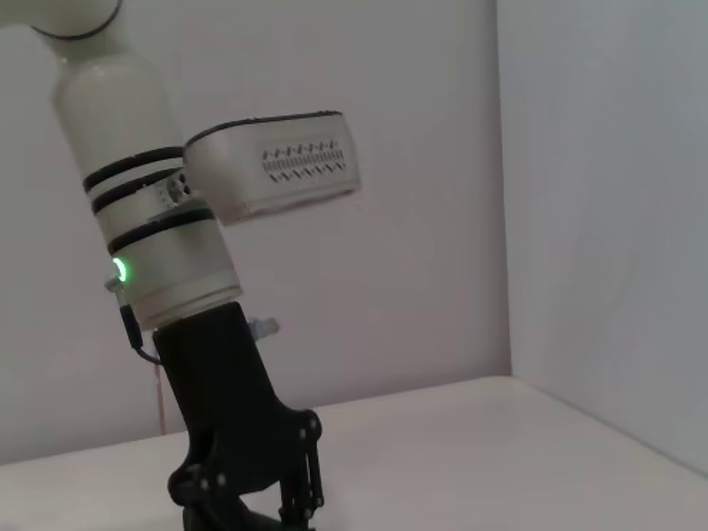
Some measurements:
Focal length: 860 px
> By what amount is point (523, 173) deeper than point (384, 493), in cm?
20.3 cm
> quick check: point (20, 43) or point (466, 220) closer to cam?
Point (20, 43)
> what is distance of point (253, 97) to the camera
(Unit: cm)
84.8 cm
